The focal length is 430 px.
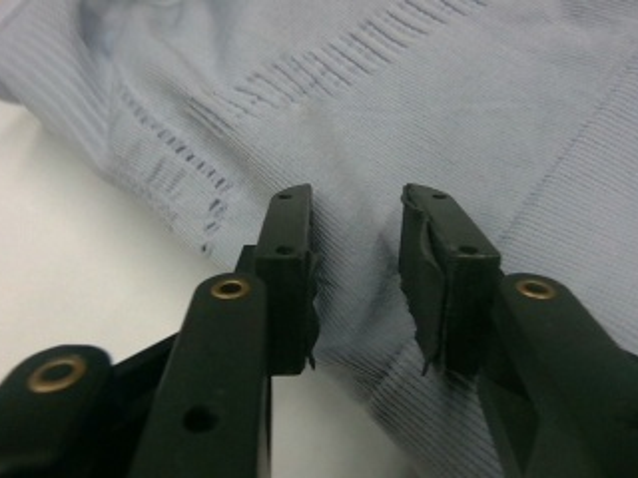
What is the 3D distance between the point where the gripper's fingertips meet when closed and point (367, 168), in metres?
0.02

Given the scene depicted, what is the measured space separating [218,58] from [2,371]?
0.412 feet

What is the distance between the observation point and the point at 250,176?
12.4 cm

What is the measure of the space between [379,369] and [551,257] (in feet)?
0.15

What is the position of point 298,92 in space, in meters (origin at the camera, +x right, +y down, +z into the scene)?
(-0.006, -0.045, 0.132)

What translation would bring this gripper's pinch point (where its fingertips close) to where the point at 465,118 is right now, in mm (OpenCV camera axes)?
(29, -36, 9)

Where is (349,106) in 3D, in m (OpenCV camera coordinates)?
(0.009, -0.039, 0.127)

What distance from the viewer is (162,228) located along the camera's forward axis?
157mm

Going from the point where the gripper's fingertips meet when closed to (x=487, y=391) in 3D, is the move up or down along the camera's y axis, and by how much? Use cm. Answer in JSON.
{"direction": "down", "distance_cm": 2.4}

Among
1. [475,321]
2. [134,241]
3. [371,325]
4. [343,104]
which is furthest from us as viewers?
[134,241]

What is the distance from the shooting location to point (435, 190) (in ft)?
0.33

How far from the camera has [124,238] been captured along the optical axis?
159 millimetres

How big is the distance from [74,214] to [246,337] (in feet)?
0.46

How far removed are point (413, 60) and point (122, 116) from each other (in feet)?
0.33

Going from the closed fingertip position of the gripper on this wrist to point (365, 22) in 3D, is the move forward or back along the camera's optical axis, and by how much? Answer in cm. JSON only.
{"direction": "forward", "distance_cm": 2.9}

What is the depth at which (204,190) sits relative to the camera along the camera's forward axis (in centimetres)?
12.9

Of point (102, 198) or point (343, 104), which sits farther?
point (102, 198)

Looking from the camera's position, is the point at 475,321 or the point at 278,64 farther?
the point at 278,64

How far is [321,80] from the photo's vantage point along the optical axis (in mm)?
132

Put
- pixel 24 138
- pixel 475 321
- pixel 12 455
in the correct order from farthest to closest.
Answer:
pixel 24 138, pixel 475 321, pixel 12 455

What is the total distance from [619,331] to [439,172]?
0.06 metres

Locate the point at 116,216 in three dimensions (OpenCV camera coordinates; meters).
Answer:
(-0.077, -0.009, 0.166)

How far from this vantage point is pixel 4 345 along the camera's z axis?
14.8cm

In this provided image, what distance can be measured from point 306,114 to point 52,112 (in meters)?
0.10

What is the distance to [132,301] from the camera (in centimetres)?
14.4

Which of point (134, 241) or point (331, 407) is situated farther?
point (134, 241)

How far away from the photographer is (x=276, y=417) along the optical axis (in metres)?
0.12
